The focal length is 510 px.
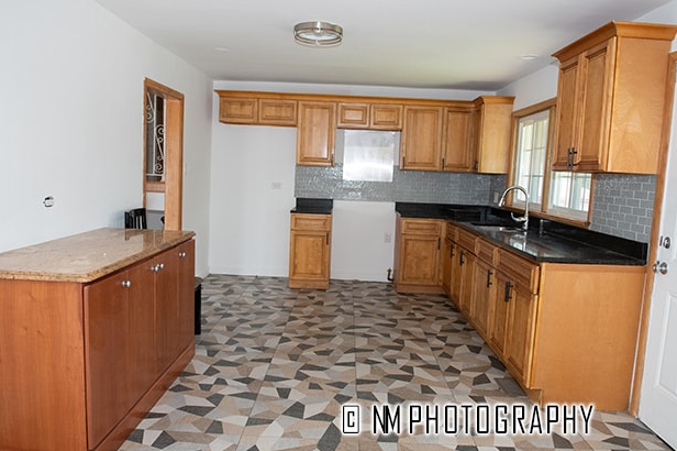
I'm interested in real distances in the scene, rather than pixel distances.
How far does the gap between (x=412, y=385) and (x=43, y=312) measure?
2.21 m

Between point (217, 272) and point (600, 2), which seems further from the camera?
point (217, 272)

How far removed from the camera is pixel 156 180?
5.71m

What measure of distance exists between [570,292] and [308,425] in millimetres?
1690

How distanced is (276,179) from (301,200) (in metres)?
0.41

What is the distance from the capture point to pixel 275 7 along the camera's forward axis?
326 cm

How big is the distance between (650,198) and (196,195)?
14.3 ft

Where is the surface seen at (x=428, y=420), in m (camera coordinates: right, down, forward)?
(0.50, 1.10, 2.87)

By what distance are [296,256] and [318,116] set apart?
1650mm

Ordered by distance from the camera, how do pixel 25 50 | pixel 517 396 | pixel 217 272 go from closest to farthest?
pixel 25 50 < pixel 517 396 < pixel 217 272

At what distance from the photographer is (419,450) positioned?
2545 millimetres

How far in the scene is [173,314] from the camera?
3147 mm

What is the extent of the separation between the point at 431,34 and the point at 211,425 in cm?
302

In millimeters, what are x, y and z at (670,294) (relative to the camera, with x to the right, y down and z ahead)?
(1800, 372, 2768)

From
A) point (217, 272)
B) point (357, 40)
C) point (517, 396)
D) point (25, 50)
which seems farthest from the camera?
point (217, 272)

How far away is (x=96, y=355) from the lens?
218cm

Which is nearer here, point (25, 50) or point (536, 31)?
point (25, 50)

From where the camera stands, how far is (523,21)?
11.0ft

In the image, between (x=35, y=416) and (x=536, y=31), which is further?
(x=536, y=31)

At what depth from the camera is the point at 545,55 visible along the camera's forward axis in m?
4.29

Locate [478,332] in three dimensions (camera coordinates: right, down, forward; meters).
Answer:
(1.18, 0.90, 4.29)

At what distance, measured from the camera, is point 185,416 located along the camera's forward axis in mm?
2799

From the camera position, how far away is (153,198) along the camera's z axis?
5.61 meters
